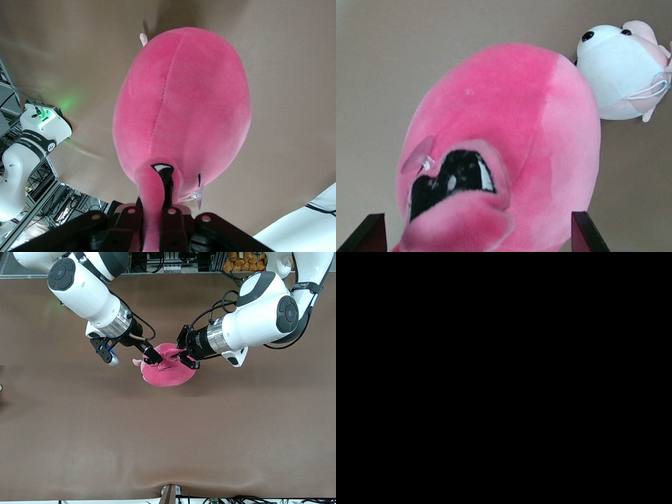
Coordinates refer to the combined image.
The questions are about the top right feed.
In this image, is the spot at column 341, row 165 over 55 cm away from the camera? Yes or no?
Yes.
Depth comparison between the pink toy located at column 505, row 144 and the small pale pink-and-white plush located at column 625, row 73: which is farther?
small pale pink-and-white plush
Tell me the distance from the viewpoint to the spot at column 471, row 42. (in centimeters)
53.0
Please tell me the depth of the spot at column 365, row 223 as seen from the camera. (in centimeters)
13.9
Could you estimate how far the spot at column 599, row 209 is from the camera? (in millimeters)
614
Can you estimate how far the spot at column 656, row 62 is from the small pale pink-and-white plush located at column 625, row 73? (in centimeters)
3.6
